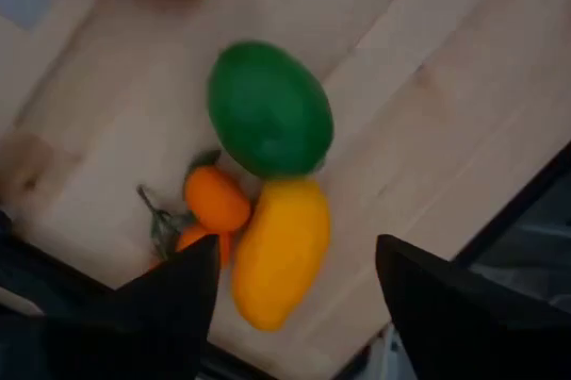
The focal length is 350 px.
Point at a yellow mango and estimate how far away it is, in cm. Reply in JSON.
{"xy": [281, 252], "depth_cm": 22.7}
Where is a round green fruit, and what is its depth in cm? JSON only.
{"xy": [268, 106], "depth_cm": 18.8}
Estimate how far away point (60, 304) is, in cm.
24.0
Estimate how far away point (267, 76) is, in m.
0.19
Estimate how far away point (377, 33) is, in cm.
24.2
